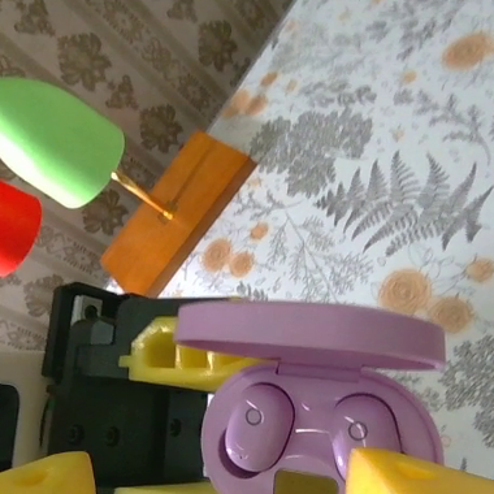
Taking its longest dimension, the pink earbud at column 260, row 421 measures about 2.1 centimetres.
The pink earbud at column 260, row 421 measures 1.5 centimetres across.
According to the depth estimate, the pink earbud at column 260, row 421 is 12.5 centimetres from the camera.
